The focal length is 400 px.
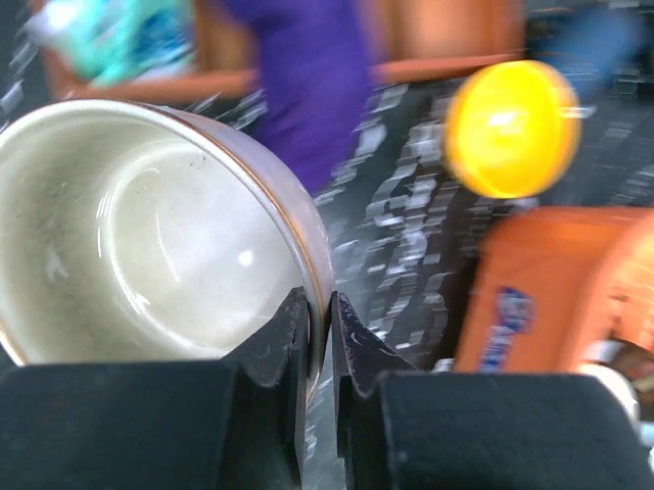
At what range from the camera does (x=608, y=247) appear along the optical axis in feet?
0.85

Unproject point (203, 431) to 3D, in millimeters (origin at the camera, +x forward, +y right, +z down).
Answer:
(37, -12, 17)

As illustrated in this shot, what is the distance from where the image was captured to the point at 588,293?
25.7 cm

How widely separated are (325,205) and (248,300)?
0.679 feet

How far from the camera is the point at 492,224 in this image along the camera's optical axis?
16.22 inches

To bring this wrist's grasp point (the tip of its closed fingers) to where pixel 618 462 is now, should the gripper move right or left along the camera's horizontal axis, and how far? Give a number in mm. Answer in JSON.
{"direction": "right", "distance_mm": 24}

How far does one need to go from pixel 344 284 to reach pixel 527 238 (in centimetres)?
16.8

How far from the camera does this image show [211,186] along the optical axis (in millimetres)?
159

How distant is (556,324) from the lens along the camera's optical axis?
0.28m

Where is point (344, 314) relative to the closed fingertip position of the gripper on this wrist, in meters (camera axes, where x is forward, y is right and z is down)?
(-0.036, 0.007, 0.000)

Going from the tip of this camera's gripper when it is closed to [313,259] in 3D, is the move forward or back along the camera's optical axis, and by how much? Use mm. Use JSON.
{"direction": "back", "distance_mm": 25}

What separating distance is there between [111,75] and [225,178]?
6.62 inches

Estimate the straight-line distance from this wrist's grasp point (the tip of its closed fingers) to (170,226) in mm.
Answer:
74

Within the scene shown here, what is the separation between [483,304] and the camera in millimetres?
373

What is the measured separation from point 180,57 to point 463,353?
0.36m

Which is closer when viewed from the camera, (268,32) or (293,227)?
(293,227)

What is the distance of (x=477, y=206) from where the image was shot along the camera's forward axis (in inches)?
15.93

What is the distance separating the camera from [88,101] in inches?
4.64

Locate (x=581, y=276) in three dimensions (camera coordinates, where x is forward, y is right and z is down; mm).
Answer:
(267, 171, 19)

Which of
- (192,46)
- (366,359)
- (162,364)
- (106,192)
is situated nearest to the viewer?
(162,364)

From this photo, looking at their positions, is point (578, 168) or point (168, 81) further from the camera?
point (578, 168)

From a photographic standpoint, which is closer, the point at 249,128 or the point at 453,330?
the point at 249,128

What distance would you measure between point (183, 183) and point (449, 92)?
0.30 meters

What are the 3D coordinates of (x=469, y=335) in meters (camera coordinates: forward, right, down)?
(0.389, 0.138, 0.085)

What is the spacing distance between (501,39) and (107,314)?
0.35 m

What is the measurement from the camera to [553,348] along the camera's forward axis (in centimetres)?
27.9

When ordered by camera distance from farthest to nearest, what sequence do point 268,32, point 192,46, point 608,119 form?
1. point 608,119
2. point 192,46
3. point 268,32
